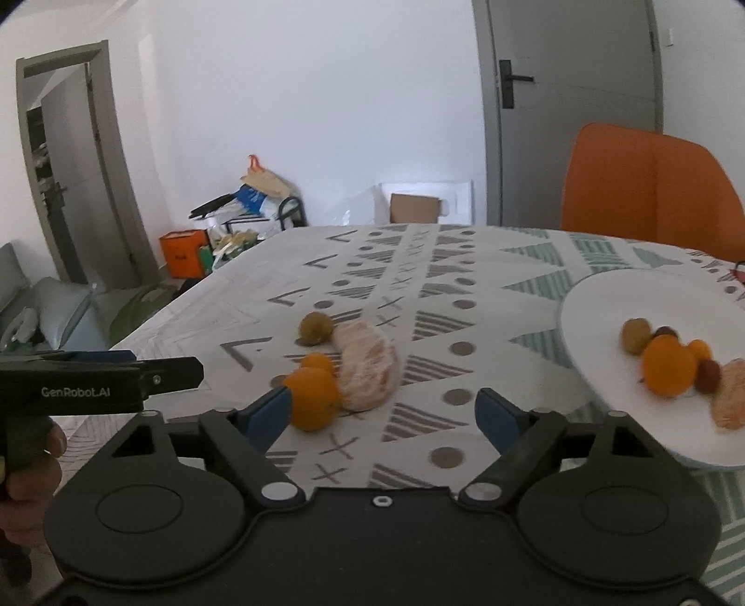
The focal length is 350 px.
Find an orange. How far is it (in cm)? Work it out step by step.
Position in the image: (314, 390)
Edges: (308, 367), (319, 429)
Size in the image = sqrt((319 - 308)^2 + (429 - 367)^2) = 63 px
True size: about 3.8 cm
Distance from the camera = focal length * true size / size in the image = 350 * 3.8 / 63 = 21.1 cm
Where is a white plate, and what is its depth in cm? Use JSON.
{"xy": [593, 314], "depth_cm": 22.5}
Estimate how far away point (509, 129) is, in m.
1.331
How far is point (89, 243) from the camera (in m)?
2.157
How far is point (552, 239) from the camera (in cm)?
39.9
